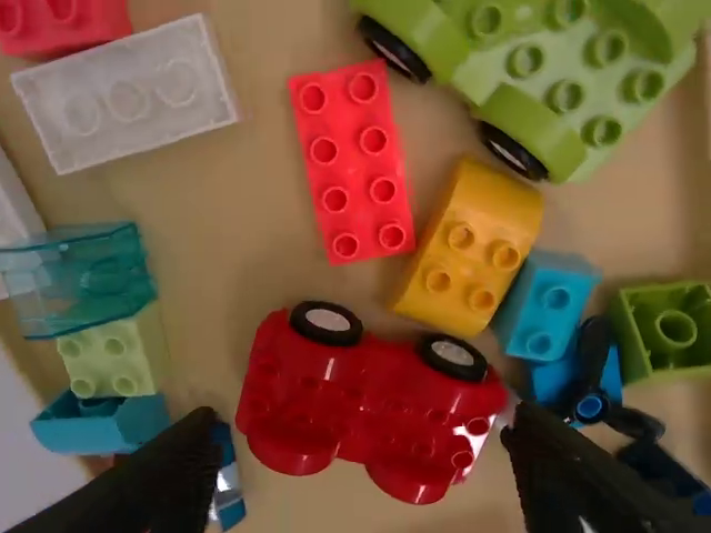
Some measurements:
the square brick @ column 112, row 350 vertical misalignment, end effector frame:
2.5 cm down
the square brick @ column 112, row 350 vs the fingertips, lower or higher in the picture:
Higher
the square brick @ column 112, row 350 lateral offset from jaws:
9.4 cm to the left
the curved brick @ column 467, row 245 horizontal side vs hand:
Right
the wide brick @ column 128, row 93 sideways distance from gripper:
7.6 cm to the left
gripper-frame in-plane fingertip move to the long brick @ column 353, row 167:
0.4 cm to the left, then 4.0 cm up
